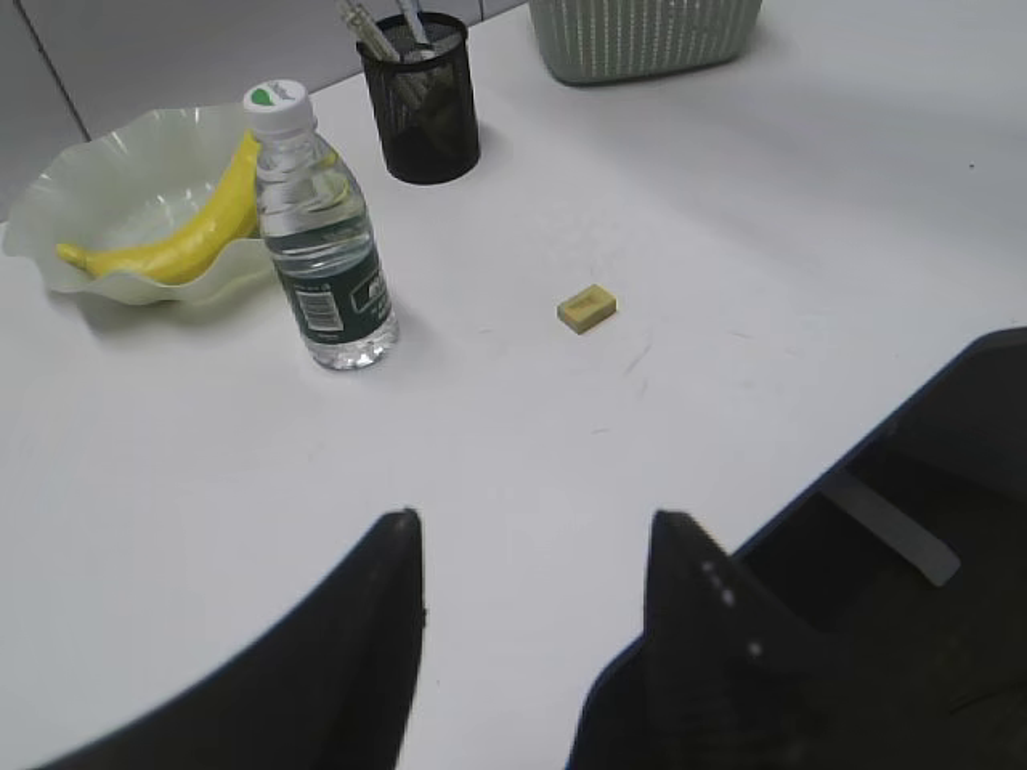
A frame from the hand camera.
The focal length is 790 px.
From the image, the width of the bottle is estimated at 58 millimetres.
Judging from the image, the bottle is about 170 millimetres long.
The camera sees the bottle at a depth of 419 millimetres.
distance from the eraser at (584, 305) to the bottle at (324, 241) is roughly 166 millimetres
